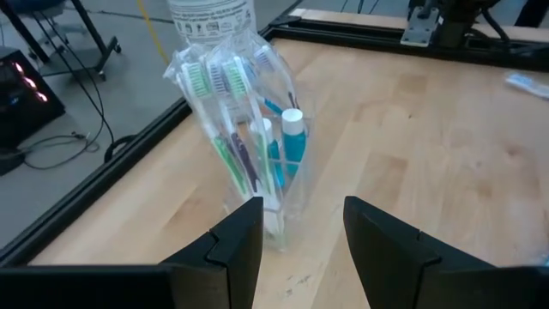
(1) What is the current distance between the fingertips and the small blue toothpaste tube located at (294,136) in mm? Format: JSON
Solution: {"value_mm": 196}
